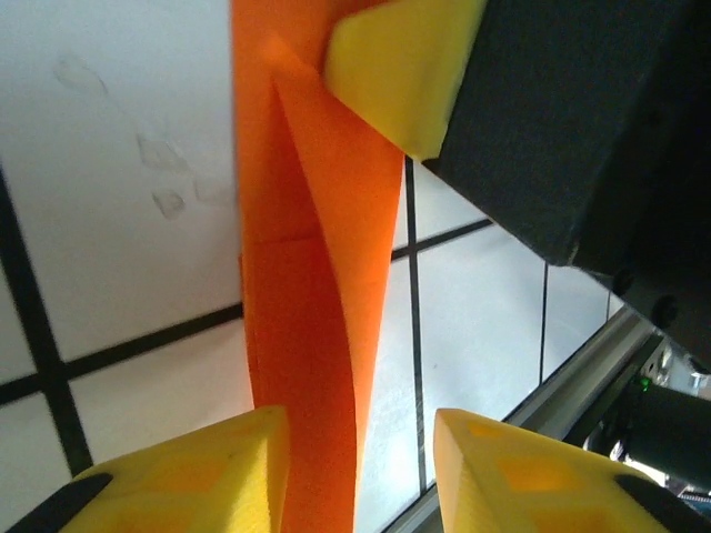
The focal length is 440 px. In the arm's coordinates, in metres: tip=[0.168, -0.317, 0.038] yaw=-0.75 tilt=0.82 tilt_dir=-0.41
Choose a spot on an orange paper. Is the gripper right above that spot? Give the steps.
Orange paper: at (319, 177)
Spot straight below the gripper: (288, 389)
Error right in the picture ≈ 0.012 m
Error up in the picture ≈ 0.052 m
Picture right, in the arm's axes = (cos(yaw), sin(yaw)) = (cos(-0.75), sin(-0.75)) = (0.732, -0.682)
Picture up, in the arm's axes = (-sin(yaw), cos(yaw)) = (0.682, 0.732)
Move = error right × picture right + error up × picture up = 0.012 × (0.732, -0.682) + 0.052 × (0.682, 0.732) = (0.044, 0.030) m
Goal = tip + move = (0.168, -0.317) + (0.044, 0.030) = (0.212, -0.287) m
Distance to move = √(0.044² + 0.030²) = 0.053 m
Lined up (within 0.02 m)? 0.053 ≥ 0.02, so no
